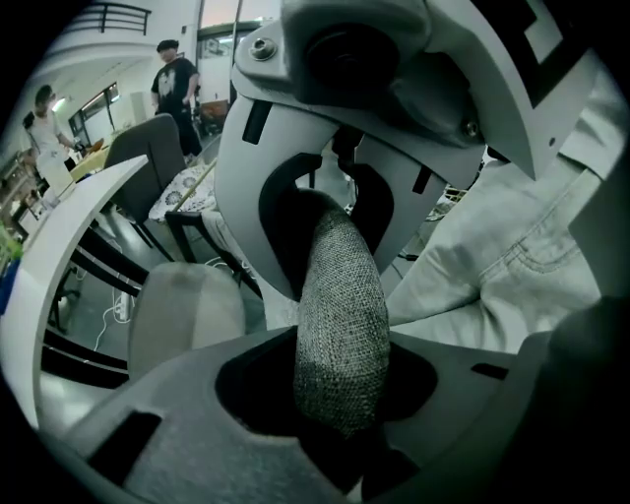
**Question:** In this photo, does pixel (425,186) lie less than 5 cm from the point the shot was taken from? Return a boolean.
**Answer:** false

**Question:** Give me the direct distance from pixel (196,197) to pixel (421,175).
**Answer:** approximately 77.0 cm

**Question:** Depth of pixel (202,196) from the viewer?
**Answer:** approximately 51.9 cm

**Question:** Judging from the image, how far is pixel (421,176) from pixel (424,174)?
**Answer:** approximately 0.2 cm

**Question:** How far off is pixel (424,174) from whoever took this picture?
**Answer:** approximately 6.2 cm

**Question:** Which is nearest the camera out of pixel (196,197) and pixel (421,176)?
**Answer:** pixel (421,176)

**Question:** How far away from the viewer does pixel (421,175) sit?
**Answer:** approximately 6.3 cm

